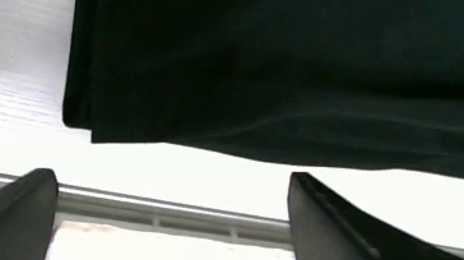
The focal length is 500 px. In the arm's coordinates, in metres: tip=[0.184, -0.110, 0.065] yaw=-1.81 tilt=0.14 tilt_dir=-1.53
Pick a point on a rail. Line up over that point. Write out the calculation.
Rail: pixel (172, 213)
Where the gripper would land: (155, 70)
Offset right in the picture ≈ 0.003 m
Offset up in the picture ≈ -0.113 m
Picture right, in the arm's axes = (cos(yaw), sin(yaw)) = (cos(-1.81), sin(-1.81)) = (-0.237, -0.972)
Picture up, in the arm's axes = (-sin(yaw), cos(yaw)) = (0.972, -0.237)
Move = offset right × picture right + offset up × picture up = 0.003 × (-0.237, -0.972) + (-0.113) × (0.972, -0.237) = (-0.111, 0.024) m
Target = tip + move = (0.184, -0.110) + (-0.111, 0.024) = (0.073, -0.086) m
Distance to move = √((-0.111)² + 0.024²) = 0.114 m
Lined up to begin with (within 0.02 m)? 0.114 ≥ 0.02, so no
